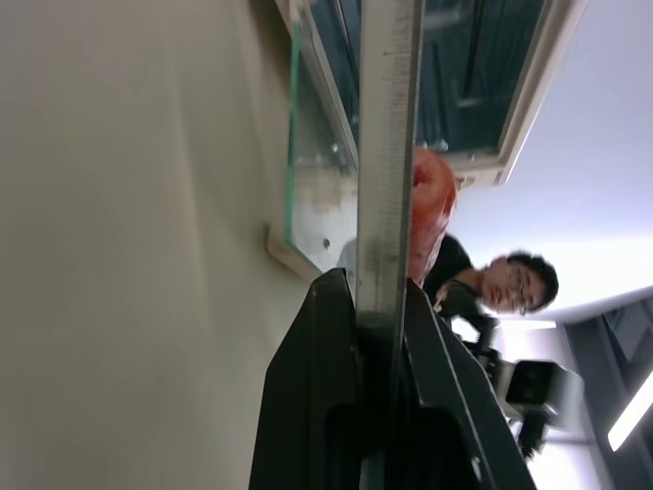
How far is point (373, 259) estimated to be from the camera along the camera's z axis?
64mm

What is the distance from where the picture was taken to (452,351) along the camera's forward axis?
0.218 ft

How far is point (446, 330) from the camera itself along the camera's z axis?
72 millimetres

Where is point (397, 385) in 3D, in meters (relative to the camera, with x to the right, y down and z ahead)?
(0.011, 0.022, 0.064)

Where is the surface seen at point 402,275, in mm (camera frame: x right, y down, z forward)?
(12, 4, 63)

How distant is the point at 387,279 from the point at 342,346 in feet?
0.043

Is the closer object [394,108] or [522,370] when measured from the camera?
[394,108]

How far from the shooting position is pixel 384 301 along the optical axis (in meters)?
0.064

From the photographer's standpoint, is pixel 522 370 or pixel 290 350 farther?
pixel 522 370

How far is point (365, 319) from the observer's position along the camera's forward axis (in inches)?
2.59

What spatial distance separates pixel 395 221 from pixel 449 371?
25mm

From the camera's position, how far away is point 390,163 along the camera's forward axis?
0.061 m

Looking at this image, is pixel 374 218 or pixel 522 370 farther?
pixel 522 370

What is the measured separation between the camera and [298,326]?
0.238ft

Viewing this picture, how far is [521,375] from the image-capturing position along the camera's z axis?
13.69 inches

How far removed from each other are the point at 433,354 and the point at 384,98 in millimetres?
41

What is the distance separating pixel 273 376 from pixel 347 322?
0.015m

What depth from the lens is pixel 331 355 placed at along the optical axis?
63mm

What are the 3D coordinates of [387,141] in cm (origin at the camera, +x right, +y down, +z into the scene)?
(0.9, -1.6, 6.1)
